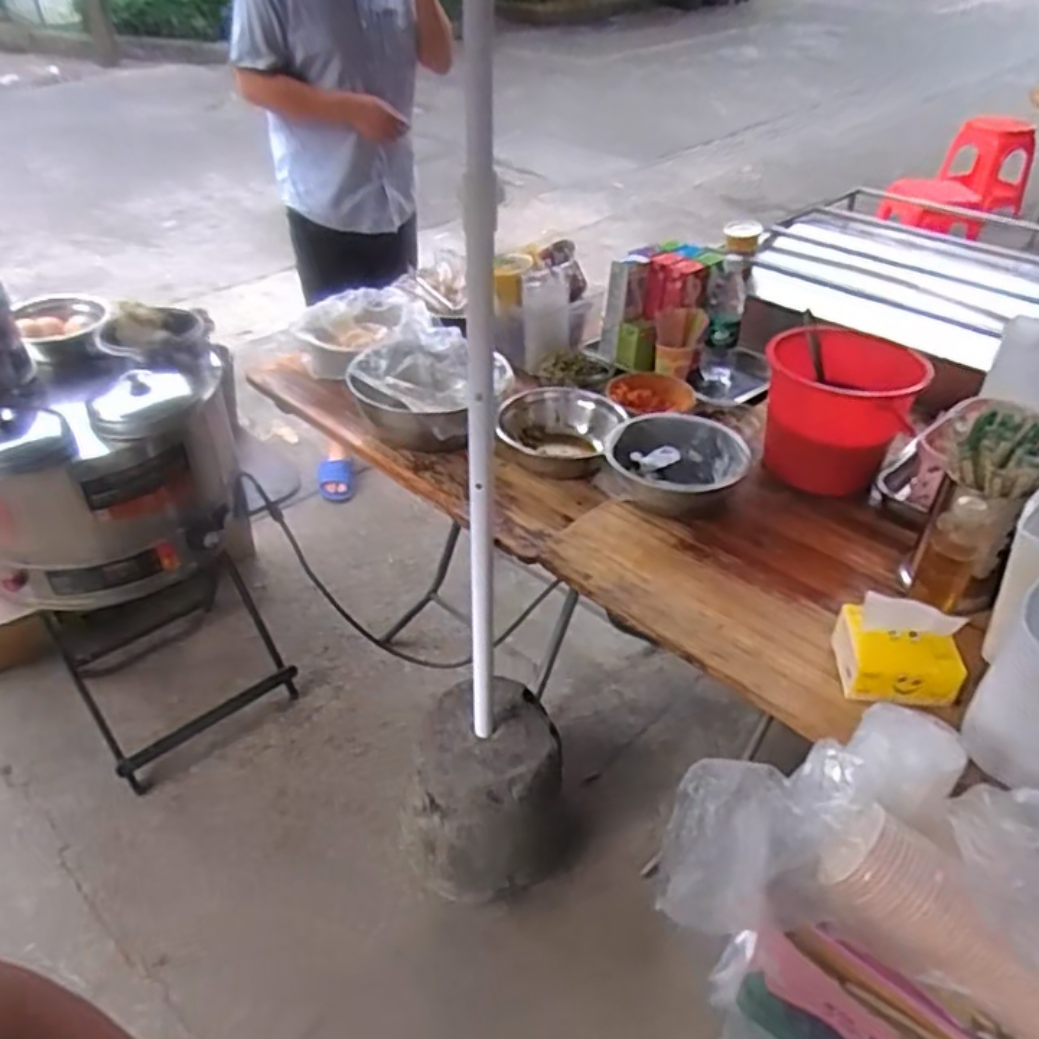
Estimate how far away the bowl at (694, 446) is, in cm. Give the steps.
Edges: (605, 450), (751, 458)
True size ≈ 21.4 cm
Size in pixels = √((751 - 605)² + (458 - 450)²) = 146 px
Focal length ≈ 810 px
Depth = focal length × true size / size in pixels = 810 × 21.4 / 146 = 118.7 cm
